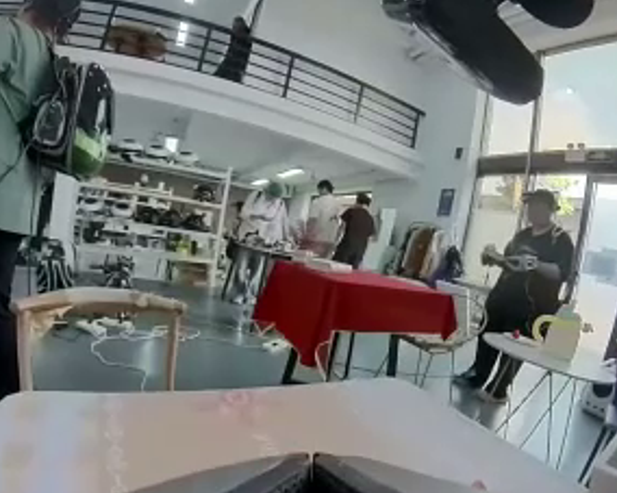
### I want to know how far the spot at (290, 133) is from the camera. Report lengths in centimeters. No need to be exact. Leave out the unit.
454

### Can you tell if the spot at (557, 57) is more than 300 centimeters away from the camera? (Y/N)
Y

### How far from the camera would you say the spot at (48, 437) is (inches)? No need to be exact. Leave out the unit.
10

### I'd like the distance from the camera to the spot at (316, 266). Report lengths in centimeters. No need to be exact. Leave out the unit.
158

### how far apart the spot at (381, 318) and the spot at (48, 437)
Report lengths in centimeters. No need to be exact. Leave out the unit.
124

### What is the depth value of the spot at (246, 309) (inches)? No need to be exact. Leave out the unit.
132

